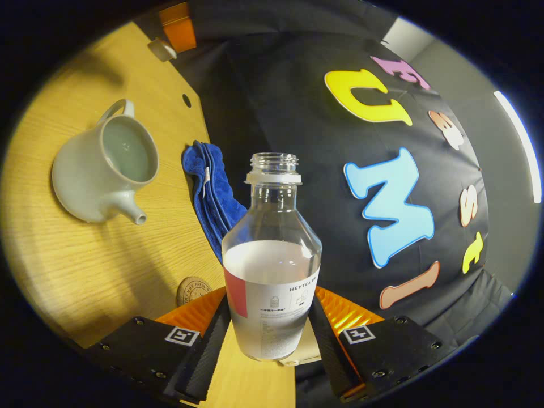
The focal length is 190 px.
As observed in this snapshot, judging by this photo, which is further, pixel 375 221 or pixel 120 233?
pixel 375 221

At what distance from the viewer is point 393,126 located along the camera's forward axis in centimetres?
44.8

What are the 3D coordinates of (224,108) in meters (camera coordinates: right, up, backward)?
(-0.155, 0.358, -0.509)

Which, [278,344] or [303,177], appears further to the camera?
[303,177]

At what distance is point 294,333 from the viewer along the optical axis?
99 millimetres

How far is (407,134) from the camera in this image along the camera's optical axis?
0.45m

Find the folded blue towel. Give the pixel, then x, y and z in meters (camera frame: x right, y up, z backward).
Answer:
[211, 187], at (-0.103, 0.033, -0.295)

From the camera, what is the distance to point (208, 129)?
0.51 meters

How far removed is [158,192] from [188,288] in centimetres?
13.5

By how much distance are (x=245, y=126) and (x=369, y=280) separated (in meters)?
0.63

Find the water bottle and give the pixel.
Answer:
(272,266)

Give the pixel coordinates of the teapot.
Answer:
(100,164)

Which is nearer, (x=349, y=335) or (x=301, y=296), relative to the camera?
(x=349, y=335)

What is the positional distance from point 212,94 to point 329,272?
722 millimetres

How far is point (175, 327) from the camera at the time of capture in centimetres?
6.3

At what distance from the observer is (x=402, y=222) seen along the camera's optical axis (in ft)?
1.41

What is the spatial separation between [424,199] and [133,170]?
2.197ft

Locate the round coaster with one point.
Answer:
[192, 290]

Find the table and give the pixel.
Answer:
(92, 260)

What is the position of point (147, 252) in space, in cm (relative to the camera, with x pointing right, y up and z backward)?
(-11.7, -5.1, -13.5)

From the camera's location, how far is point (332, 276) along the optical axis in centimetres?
43.6

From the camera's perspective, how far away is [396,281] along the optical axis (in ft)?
1.38
